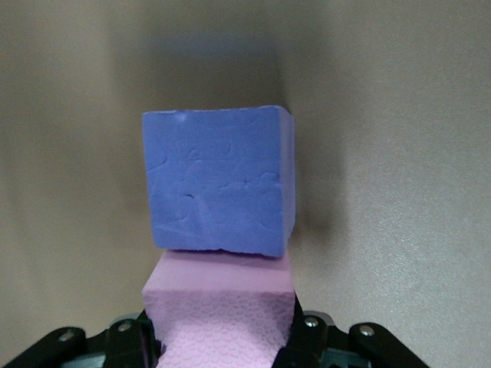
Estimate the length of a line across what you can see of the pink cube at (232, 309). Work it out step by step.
Real size ~ 5.7 cm
Opposite edges: (145, 309), (293, 309)
Size in the image = 293 - 145 = 148 px
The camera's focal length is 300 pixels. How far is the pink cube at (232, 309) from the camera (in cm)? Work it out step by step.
Depth = focal length * real size / size in the image = 300 * 5.7 / 148 = 11.6 cm
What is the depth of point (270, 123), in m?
0.110
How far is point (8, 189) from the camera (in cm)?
22.4
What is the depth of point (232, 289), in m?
0.111
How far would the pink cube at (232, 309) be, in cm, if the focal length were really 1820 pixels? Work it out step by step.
Depth = focal length * real size / size in the image = 1820 * 5.7 / 148 = 70.1 cm
